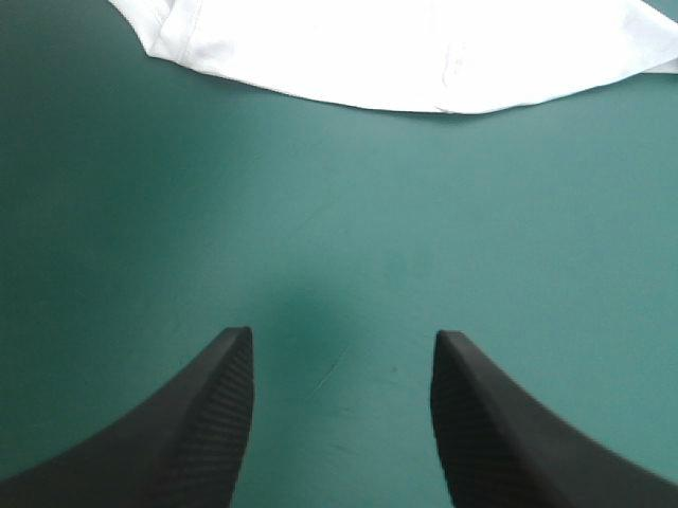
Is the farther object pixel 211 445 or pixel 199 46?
pixel 199 46

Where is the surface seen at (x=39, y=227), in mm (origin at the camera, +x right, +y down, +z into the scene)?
(-174, -1, 308)

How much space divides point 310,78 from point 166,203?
11.8cm

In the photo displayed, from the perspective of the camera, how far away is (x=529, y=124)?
13.65 inches

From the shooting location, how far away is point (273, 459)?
0.303 metres

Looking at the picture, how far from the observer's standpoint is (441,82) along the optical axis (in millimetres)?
339

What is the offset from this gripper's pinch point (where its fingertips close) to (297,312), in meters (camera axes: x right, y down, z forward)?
(-0.026, 0.018, 0.192)

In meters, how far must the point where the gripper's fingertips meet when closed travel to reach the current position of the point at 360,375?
0.198

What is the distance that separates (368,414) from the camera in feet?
1.017

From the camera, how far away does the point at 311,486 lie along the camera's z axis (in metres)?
0.302

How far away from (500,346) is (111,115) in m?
0.277

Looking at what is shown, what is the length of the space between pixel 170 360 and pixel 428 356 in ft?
0.500

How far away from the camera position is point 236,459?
0.106 metres

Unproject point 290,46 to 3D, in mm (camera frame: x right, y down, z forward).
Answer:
(-29, -115, 330)

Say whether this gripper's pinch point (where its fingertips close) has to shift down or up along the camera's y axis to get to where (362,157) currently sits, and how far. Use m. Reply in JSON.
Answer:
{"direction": "up", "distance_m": 0.078}

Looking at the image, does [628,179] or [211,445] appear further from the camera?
[628,179]

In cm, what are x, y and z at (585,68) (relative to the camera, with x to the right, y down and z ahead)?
(16.6, -10.8, 35.4)

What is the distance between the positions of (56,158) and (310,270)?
0.543 ft

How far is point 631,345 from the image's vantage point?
0.330 meters

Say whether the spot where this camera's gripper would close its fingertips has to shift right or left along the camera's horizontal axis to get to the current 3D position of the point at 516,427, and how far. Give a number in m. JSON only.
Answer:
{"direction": "right", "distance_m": 0.026}

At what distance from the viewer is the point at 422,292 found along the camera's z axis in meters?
0.322

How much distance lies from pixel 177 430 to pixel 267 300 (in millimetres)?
238

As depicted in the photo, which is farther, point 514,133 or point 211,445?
point 514,133

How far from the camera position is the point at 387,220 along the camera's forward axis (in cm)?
32.7

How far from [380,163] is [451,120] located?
0.185 ft
